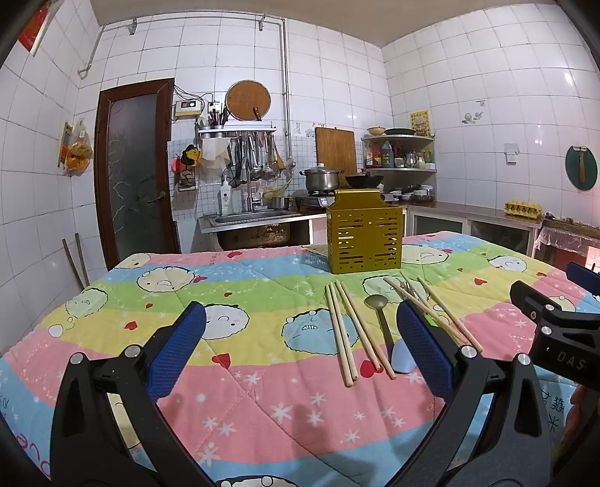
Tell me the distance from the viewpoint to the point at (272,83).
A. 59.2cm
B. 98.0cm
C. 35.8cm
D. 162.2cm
D
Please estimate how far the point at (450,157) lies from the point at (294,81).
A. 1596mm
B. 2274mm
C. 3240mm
A
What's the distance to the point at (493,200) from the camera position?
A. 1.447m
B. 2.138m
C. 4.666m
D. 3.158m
A
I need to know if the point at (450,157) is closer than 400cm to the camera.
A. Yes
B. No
A
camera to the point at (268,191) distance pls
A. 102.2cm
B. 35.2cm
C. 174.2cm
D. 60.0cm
C
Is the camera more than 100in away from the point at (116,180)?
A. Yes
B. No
B
